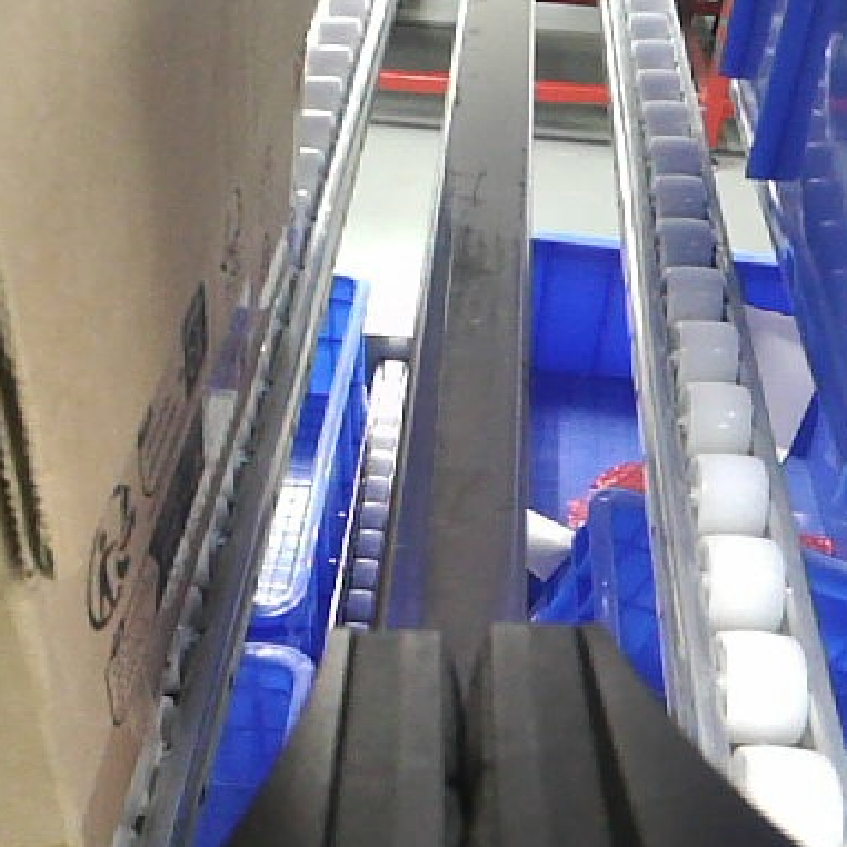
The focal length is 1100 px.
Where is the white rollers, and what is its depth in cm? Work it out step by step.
Location: (719, 465)
Edge pixels: (694, 495), (768, 495)
Apparent span = 768 - 694 = 74 px
True span ≈ 2.4 cm
Distance = focal length * true span / apparent span = 1100 * 2.4 / 74 = 35.7 cm
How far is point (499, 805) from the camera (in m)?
0.082
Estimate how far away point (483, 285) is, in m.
0.432
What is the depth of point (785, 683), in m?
0.308
